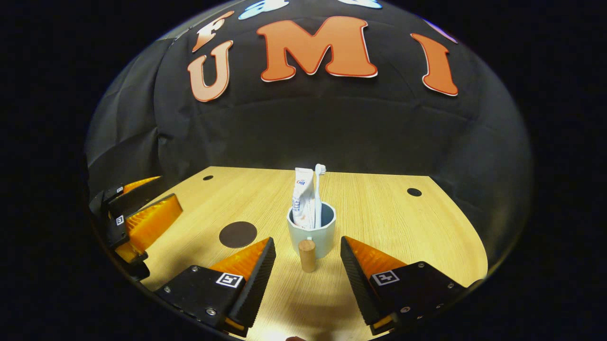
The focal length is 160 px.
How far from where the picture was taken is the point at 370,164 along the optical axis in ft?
1.76

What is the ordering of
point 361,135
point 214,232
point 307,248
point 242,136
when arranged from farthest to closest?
1. point 242,136
2. point 361,135
3. point 214,232
4. point 307,248

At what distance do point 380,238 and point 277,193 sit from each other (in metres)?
0.33

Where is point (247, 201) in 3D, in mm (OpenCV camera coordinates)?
(-173, 90, 433)

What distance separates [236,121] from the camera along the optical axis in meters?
0.56

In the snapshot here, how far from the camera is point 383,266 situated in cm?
7.9

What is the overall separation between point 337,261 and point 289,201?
0.24 meters

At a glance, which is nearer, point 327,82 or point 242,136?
point 327,82

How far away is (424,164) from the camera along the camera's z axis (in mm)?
459

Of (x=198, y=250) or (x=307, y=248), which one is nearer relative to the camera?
(x=307, y=248)

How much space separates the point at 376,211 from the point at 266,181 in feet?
1.30

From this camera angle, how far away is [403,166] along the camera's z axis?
499mm

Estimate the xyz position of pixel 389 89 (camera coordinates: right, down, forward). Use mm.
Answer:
(263, -304, 348)

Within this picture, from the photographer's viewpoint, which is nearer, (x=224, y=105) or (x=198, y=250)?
(x=198, y=250)

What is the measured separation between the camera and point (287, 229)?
312 millimetres

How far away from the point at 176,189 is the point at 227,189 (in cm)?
32.7

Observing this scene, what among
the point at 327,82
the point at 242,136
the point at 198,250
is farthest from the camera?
the point at 242,136

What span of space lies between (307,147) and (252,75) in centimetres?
38.8

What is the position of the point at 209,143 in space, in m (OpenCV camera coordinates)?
(-0.499, -0.187, 0.673)

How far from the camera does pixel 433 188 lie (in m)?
0.39

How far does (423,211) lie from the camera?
296 millimetres

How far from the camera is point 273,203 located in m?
0.41

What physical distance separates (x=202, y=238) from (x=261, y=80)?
587mm
